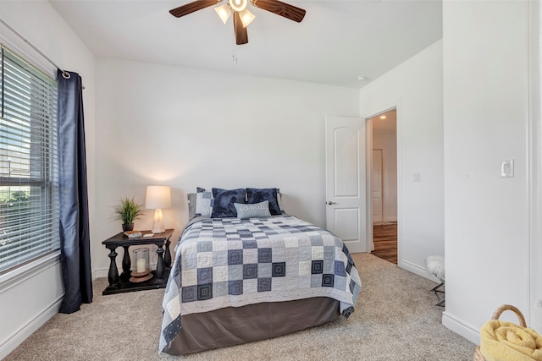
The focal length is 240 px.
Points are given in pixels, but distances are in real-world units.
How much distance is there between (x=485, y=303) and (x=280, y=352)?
1435 mm

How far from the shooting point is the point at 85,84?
2.83 meters

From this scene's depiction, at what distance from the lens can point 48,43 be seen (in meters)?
2.15

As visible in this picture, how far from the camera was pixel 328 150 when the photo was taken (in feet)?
12.5

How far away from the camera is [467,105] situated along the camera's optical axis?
5.86 ft

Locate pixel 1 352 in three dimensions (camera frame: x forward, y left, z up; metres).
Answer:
(1.58, 1.75, -1.11)

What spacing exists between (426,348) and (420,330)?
0.72 feet

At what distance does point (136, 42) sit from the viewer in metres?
2.78

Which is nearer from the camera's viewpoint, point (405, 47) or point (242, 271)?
point (242, 271)

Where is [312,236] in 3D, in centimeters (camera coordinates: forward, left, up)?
(193, -33, -44)

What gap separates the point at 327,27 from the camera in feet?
8.19

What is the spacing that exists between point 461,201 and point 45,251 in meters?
3.39

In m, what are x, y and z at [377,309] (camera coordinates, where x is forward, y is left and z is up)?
(2.18, -0.95, -1.15)

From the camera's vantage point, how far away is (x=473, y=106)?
174 cm

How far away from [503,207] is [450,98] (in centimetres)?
89

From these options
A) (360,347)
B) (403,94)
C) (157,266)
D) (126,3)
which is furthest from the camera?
(403,94)

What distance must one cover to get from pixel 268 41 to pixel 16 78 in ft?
7.33

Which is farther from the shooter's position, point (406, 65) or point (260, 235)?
point (406, 65)

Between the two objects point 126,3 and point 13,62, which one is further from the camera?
point 126,3

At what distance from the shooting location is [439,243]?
9.16 feet

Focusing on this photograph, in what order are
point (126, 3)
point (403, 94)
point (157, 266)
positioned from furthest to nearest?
point (403, 94)
point (157, 266)
point (126, 3)

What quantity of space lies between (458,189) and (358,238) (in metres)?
2.22

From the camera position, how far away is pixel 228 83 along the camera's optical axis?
354cm
